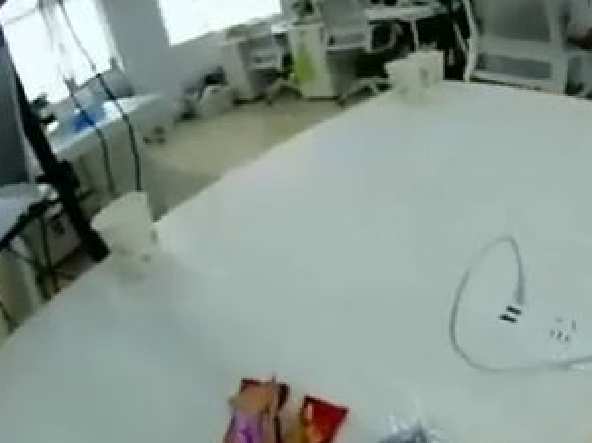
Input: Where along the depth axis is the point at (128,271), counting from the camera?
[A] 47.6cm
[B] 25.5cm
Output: [A]
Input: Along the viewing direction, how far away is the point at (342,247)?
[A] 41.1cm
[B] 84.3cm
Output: [A]
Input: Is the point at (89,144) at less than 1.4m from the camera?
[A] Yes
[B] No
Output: [B]
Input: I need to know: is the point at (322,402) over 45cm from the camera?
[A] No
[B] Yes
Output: [A]
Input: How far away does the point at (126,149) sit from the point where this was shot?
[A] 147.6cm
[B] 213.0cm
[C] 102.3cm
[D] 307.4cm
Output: [B]
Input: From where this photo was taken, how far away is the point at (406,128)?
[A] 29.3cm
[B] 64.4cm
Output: [B]
